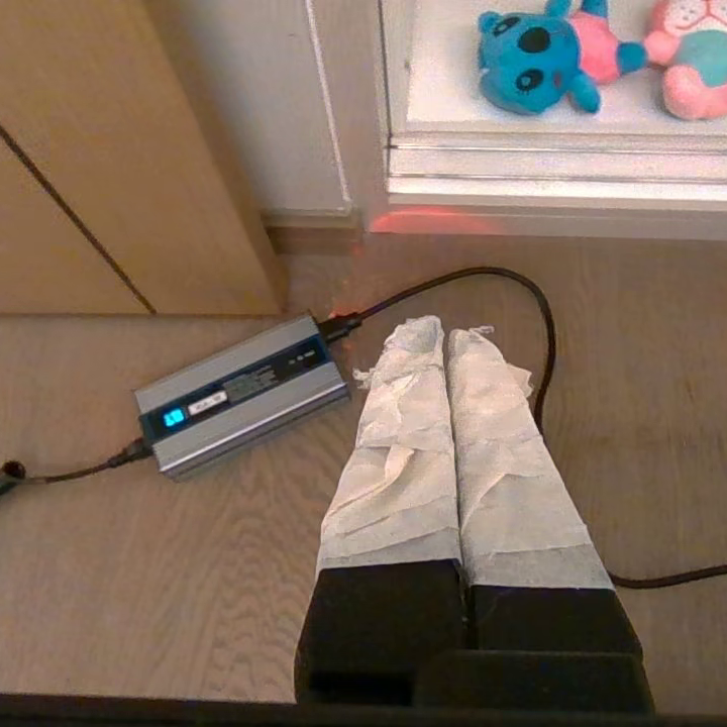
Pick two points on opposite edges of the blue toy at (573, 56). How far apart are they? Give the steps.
Actual size: about 19.8 cm
Edge pixels: (479, 59), (645, 54)
Size in the image = sqrt((645 - 479)^2 + (59 - 54)^2) = 166 px
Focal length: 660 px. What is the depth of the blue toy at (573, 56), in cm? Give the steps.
Distance = focal length * actual size / size in the image = 660 * 19.8 / 166 = 78.7 cm
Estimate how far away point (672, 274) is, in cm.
82.8
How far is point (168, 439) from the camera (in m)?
0.734
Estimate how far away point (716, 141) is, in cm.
80.4
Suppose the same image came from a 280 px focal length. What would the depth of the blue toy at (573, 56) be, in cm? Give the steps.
Distance = focal length * actual size / size in the image = 280 * 19.8 / 166 = 33.4 cm
